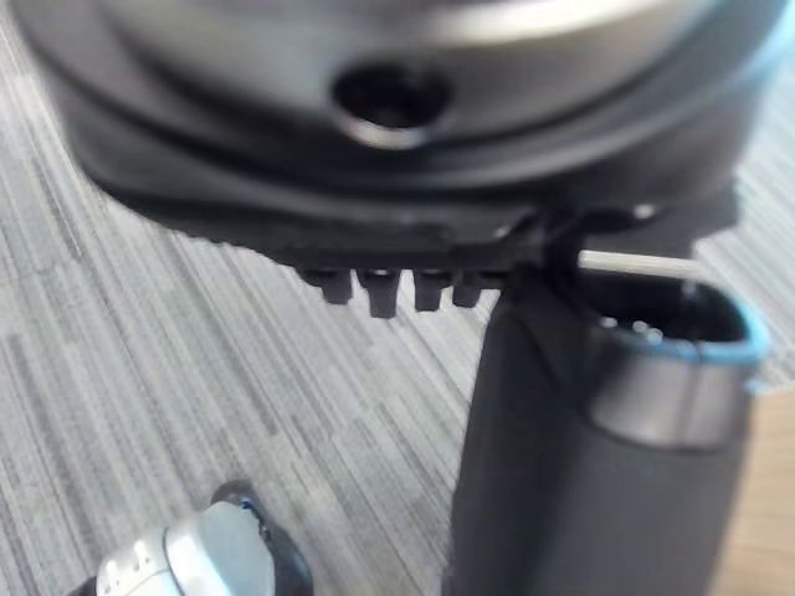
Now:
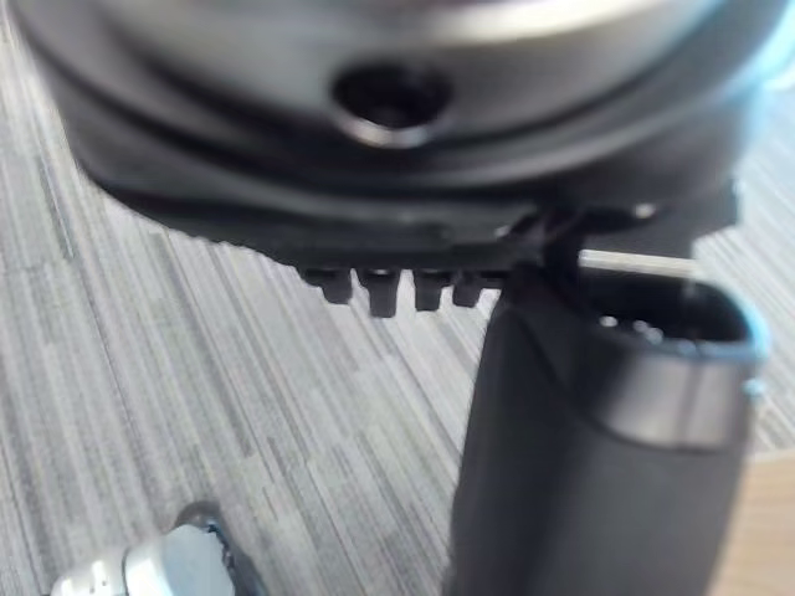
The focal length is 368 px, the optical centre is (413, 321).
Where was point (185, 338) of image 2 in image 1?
[200, 327]
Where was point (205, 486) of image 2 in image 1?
[236, 466]
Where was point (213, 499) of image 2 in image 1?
[244, 478]
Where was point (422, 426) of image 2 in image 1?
[441, 394]
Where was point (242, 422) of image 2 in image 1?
[265, 403]
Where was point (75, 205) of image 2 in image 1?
[76, 205]
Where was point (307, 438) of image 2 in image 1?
[329, 414]
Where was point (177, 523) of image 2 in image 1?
[212, 502]
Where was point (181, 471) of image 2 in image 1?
[212, 454]
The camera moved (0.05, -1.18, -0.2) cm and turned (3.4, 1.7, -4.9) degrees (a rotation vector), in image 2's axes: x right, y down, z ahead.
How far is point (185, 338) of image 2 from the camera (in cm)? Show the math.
Same point in image 1: (200, 327)
Lens distortion: small
Corrected for the turn = (200, 327) rotated by (-3.4, -1.7, 4.9) degrees = (184, 330)
Shift in y = 330 - 338 = -8 px, too small to triangulate
Estimated depth ~ 57.0 cm
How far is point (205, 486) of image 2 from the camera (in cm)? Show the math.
Same point in image 1: (236, 466)
Lens distortion: small
Corrected for the turn = (236, 466) rotated by (-3.4, -1.7, 4.9) degrees = (205, 477)
Shift in y = 477 - 486 = -9 px, too small to triangulate
Estimated depth ~ 50.5 cm
